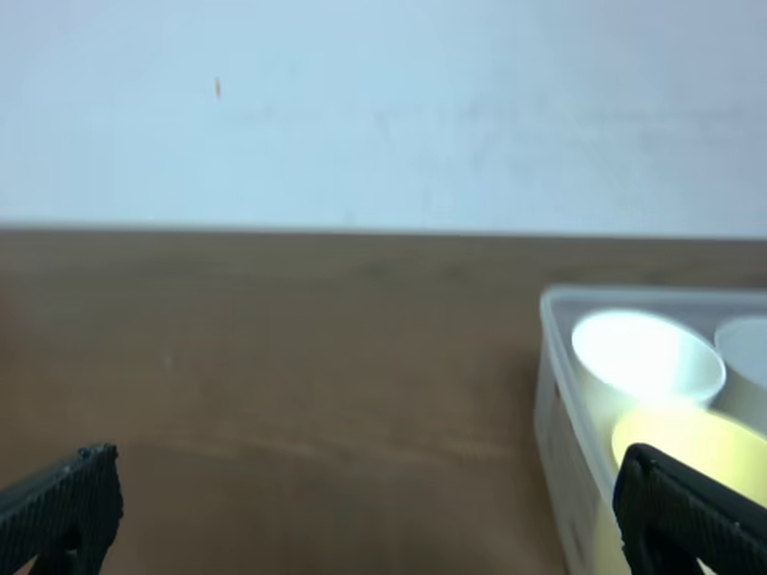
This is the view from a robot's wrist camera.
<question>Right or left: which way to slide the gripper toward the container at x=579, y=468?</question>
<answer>right</answer>
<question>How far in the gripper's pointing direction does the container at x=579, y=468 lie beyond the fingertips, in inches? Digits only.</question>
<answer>4.0</answer>
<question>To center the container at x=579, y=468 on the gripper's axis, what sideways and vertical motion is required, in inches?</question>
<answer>right: 3.8; down: 4.0</answer>
